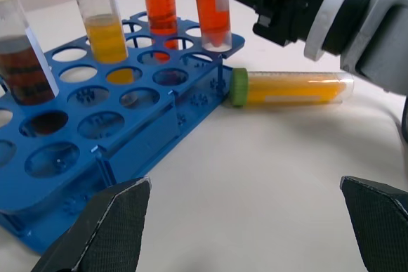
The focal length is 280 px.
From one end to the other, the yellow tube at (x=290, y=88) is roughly 4.7 in.
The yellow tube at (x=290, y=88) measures 1.2 in across.
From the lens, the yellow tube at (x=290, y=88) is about 10.0 in away.
